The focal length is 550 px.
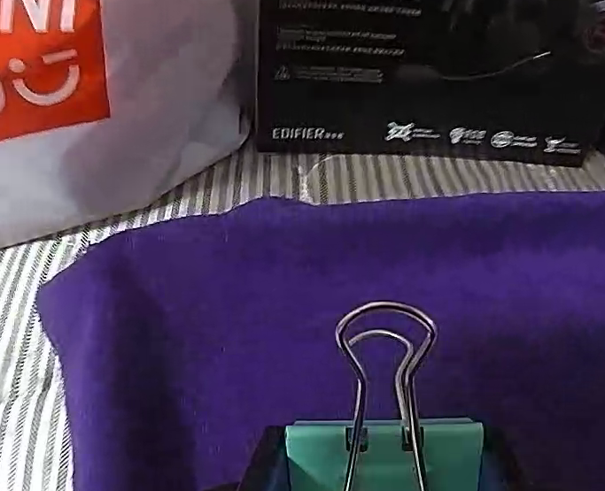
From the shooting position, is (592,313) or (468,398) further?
(592,313)

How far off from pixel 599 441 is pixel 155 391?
17.3cm

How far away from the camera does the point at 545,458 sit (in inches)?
7.06

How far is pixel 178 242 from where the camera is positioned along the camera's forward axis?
0.706ft

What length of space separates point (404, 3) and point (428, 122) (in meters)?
0.075

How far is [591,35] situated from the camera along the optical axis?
0.248 metres

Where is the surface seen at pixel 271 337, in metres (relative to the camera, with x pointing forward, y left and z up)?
(0.216, 0.013, -0.037)

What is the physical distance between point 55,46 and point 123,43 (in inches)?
1.03

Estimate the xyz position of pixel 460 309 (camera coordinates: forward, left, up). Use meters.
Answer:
(0.228, -0.068, -0.027)

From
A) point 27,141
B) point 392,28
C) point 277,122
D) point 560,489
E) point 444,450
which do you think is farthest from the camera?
point 277,122

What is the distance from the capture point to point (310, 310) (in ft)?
0.738

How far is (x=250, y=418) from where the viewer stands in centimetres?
19.3

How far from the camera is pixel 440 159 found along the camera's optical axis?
12.31 inches

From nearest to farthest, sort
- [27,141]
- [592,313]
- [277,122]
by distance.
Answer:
[27,141] → [592,313] → [277,122]

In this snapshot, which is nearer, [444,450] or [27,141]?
[444,450]

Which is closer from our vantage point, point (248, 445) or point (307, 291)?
point (248, 445)

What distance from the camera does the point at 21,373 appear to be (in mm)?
210

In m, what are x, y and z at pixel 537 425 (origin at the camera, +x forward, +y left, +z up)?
(0.189, -0.090, -0.070)

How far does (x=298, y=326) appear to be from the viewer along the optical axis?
22.1cm

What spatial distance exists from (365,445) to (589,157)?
0.308m

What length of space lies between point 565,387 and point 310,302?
0.113 metres

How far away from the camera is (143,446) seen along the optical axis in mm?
167

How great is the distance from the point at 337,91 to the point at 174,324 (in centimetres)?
14.8
